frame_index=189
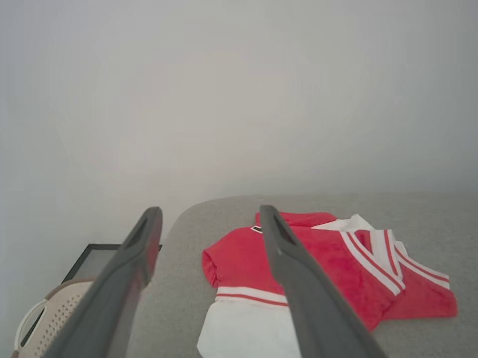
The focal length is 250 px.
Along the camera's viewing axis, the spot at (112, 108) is 524 mm out.
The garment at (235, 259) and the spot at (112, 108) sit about 442 mm from each other.
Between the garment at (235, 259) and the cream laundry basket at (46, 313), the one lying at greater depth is the cream laundry basket.
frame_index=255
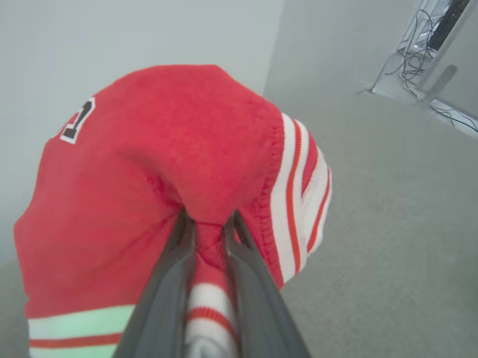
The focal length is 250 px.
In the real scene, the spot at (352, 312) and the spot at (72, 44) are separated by 395 mm, point to point.
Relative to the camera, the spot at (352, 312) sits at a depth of 234 mm.
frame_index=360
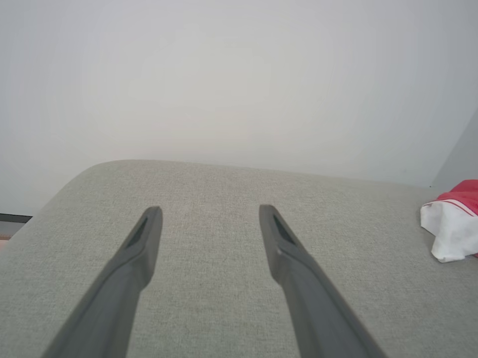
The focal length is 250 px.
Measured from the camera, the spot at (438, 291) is 259 mm away.
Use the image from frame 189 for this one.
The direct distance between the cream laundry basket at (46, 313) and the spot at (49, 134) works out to 428 mm.
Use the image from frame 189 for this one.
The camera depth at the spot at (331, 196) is 446 mm.
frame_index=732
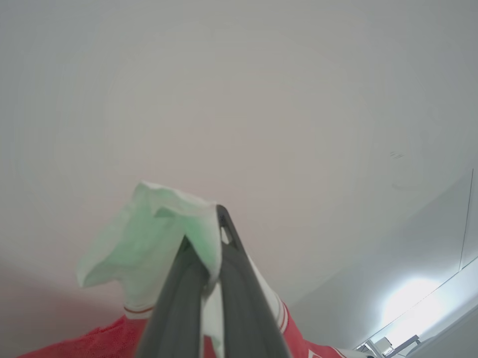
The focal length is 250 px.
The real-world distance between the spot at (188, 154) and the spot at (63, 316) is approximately 276 mm.
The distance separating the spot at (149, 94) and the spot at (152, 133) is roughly 37 mm.
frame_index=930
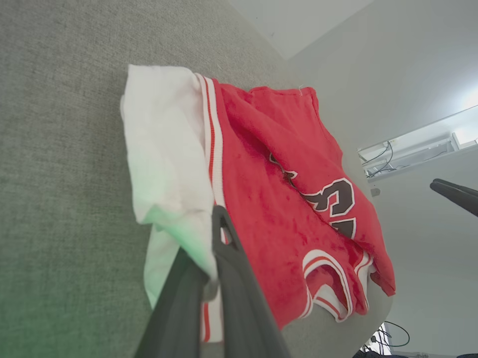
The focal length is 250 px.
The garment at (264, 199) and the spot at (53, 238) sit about 137 mm from each other.
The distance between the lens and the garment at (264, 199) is 190 mm.
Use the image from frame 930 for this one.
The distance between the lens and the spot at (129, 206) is 118 mm.
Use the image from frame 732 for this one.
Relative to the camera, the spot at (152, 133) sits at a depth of 233 mm.
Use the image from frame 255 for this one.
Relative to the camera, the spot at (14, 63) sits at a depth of 217 mm.
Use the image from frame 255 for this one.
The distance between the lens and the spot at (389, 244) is 290 mm.
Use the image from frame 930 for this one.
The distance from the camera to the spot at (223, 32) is 230 mm.
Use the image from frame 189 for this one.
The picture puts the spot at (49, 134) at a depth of 562 mm.
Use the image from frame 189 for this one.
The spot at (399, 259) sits 290 mm from the camera.
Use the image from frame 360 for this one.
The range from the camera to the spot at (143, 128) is 576 mm.
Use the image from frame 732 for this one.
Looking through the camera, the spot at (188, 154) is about 260 mm away.
